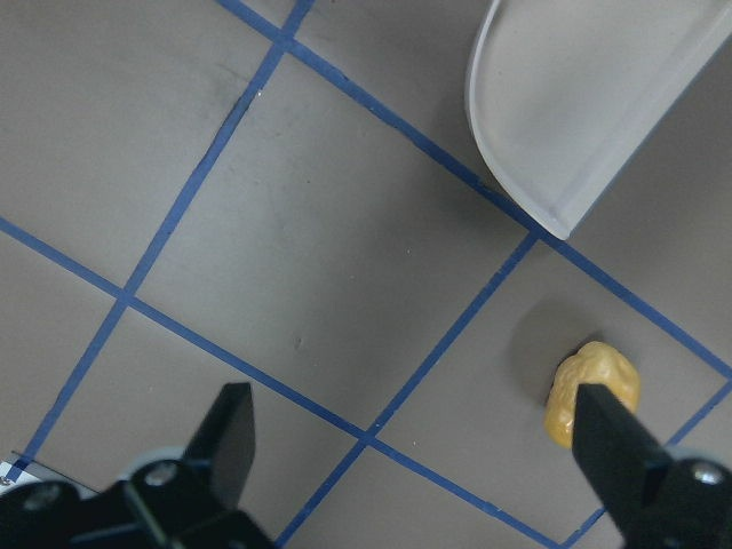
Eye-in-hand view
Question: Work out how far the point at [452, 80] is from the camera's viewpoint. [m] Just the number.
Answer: 0.38

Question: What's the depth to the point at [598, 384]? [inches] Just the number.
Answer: 5

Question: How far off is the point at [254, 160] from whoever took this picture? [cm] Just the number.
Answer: 39

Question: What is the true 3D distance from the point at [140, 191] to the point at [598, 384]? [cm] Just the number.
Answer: 35

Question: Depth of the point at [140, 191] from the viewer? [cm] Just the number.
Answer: 39

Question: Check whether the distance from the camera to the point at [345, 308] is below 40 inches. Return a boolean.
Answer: True

